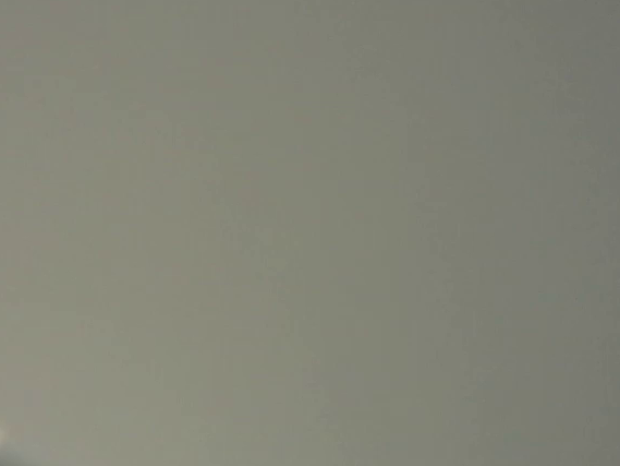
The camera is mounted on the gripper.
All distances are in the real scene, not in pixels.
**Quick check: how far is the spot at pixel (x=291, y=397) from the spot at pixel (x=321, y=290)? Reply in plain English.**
5 mm or so.

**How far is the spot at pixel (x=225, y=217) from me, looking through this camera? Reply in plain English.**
Approximately 19 mm.

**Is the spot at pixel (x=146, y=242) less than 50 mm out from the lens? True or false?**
True.

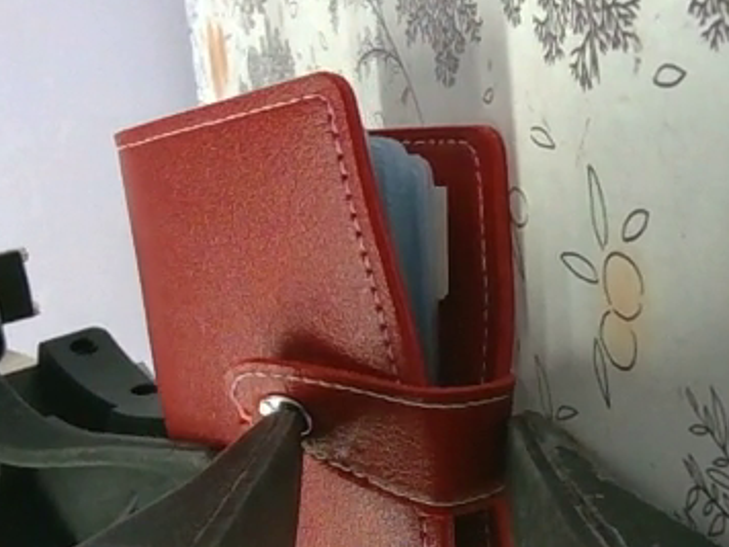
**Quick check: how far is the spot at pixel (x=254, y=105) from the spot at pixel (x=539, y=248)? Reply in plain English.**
52 mm or so.

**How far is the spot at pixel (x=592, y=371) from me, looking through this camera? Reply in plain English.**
Approximately 125 mm.

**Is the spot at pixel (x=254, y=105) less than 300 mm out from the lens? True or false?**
True.

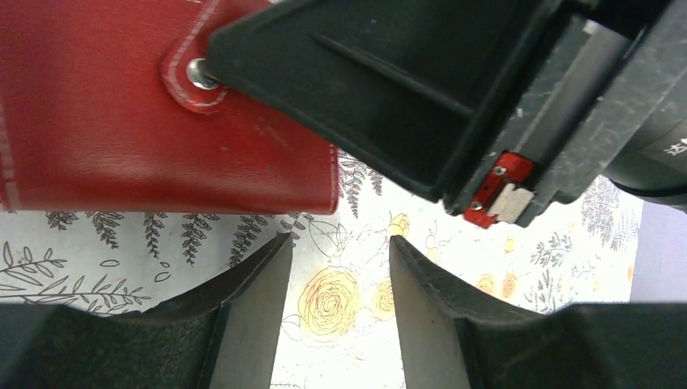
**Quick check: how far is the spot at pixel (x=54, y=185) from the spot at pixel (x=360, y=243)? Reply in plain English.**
125 mm or so.

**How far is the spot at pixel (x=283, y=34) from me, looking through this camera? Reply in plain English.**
Approximately 100 mm.

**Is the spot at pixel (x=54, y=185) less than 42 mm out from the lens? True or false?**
False.

